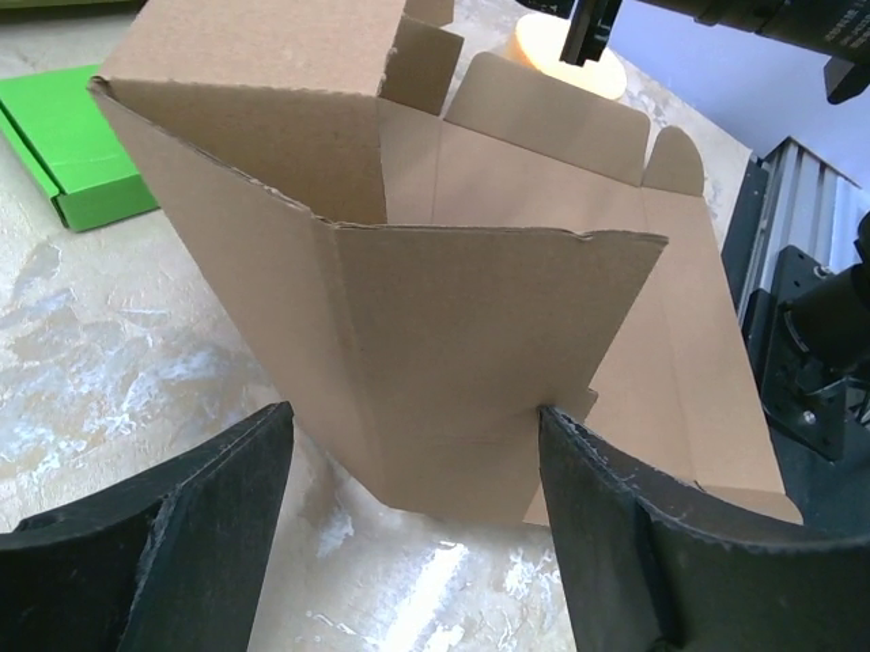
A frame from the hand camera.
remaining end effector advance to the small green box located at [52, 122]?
Around 17.3 centimetres forward.
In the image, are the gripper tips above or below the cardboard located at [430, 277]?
In the image, the gripper tips are below the cardboard located at [430, 277].
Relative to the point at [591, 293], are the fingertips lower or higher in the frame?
The fingertips are lower in the frame.
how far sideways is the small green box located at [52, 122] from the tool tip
For the small green box located at [52, 122]: 18.6 centimetres to the left.
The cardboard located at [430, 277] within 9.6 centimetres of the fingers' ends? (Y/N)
Y
